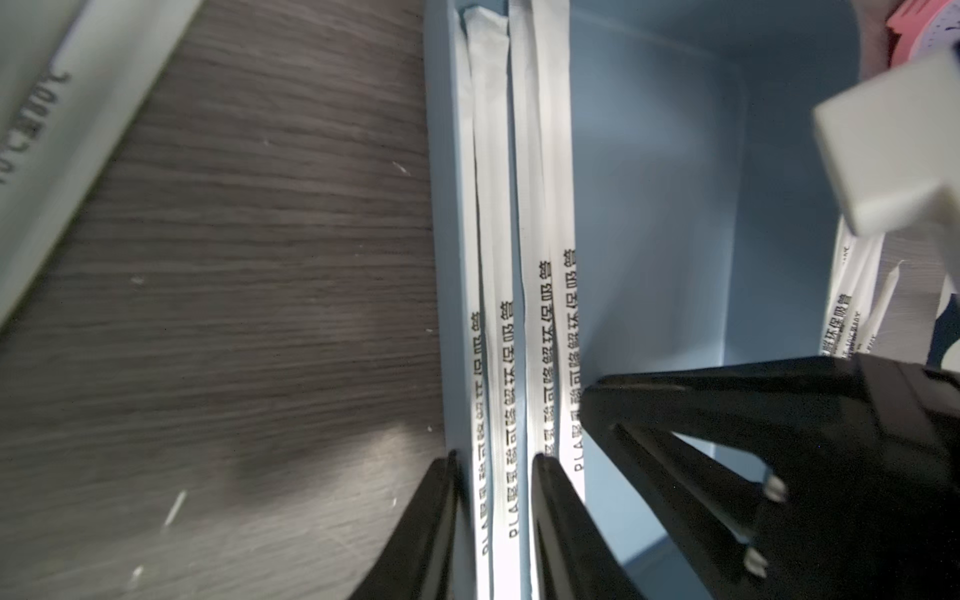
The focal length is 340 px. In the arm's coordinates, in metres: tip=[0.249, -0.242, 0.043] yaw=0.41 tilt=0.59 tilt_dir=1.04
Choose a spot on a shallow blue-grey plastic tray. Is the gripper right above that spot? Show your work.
Shallow blue-grey plastic tray: pixel (701, 80)
Where the gripper would land: (470, 458)
Offset right in the image ≈ 0.117 m
Offset up in the image ≈ 0.128 m
Image right, in the arm's axes = (cos(yaw), sin(yaw)) = (cos(0.41), sin(0.41)) = (0.917, 0.399)
Image up, in the arm's axes = (-sin(yaw), cos(yaw)) = (-0.399, 0.917)
Move = offset right × image right + offset up × image up = 0.117 × (0.917, 0.399) + 0.128 × (-0.399, 0.917) = (0.056, 0.164) m
Target = tip + move = (0.249, -0.242) + (0.056, 0.164) = (0.305, -0.078) m
Length of the move = √(0.056² + 0.164²) = 0.173 m
Lined up (within 0.02 m)? 0.173 ≥ 0.02, so no
